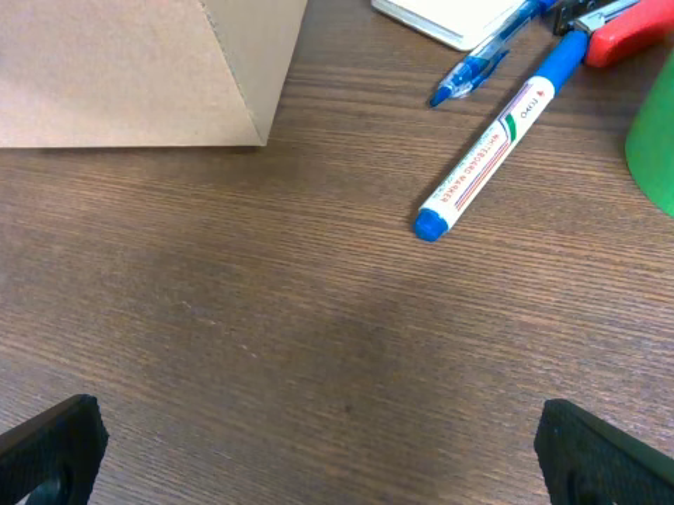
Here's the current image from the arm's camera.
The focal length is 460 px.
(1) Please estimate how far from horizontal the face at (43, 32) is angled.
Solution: 86 degrees
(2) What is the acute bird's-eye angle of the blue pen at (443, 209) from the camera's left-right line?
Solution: 50 degrees
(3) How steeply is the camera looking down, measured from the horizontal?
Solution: 60 degrees
